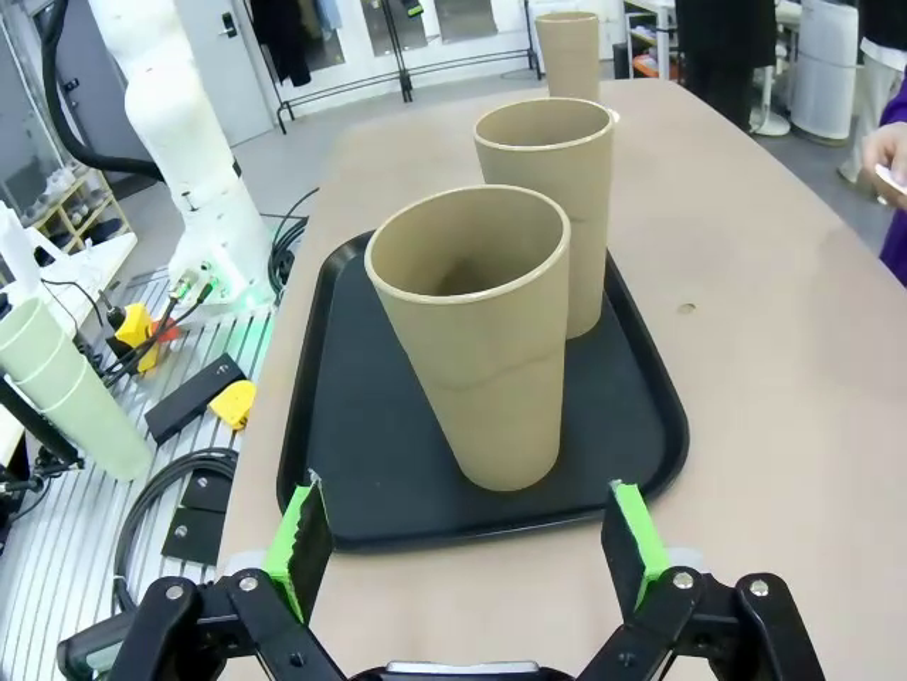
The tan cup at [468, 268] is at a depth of 10.4in.
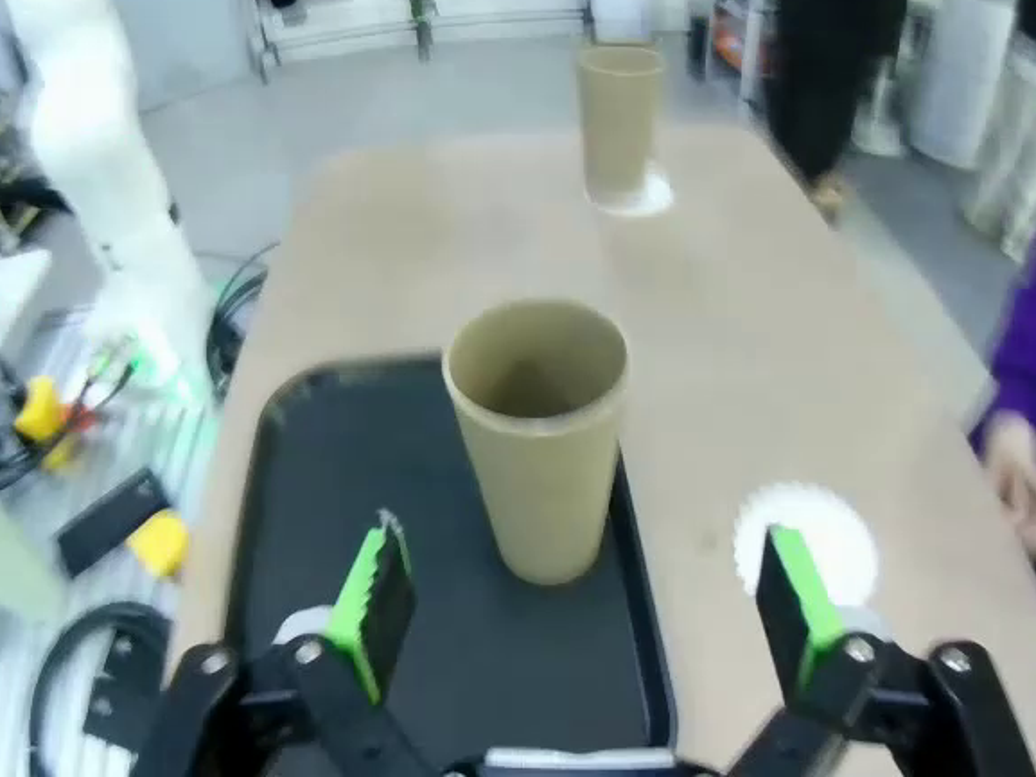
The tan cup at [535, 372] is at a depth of 13.4in.
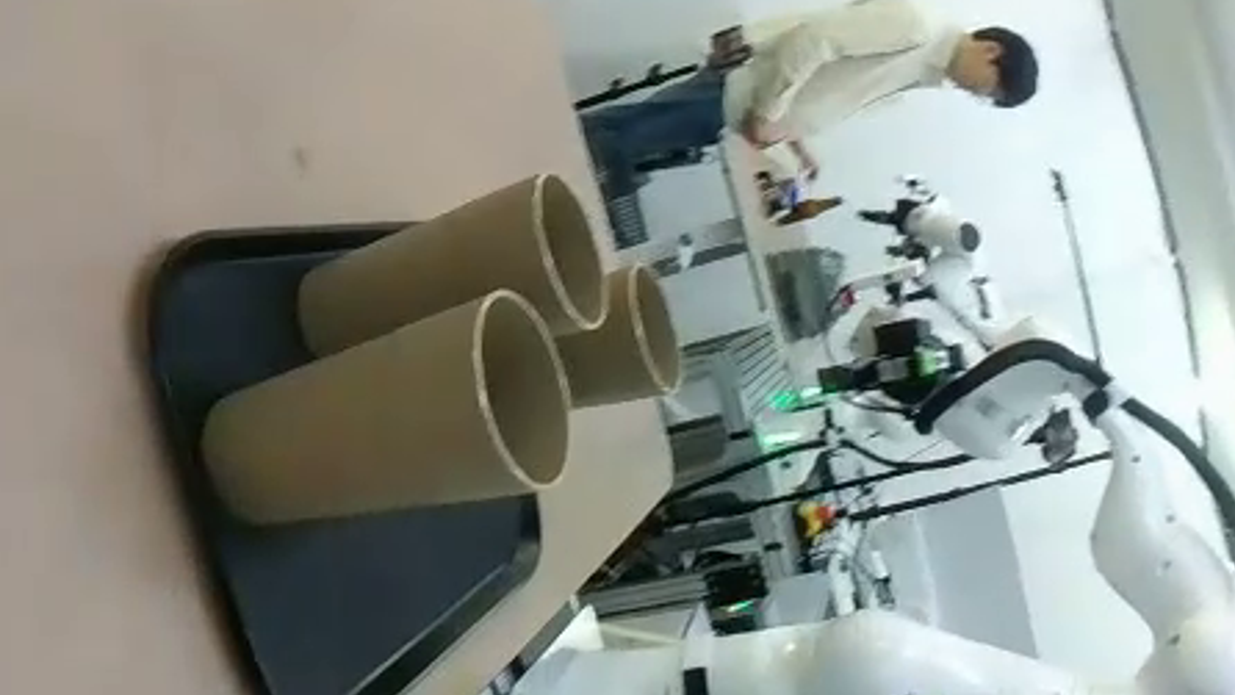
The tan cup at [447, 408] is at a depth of 14.8in.
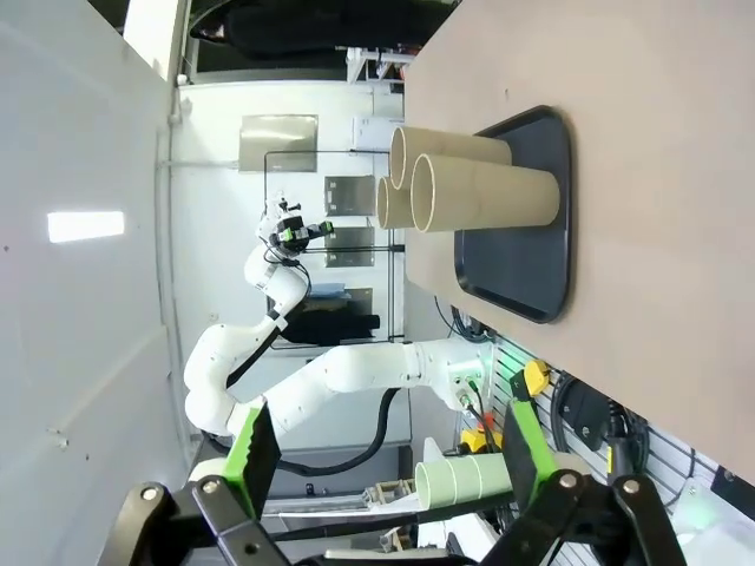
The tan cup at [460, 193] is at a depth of 16.6in.
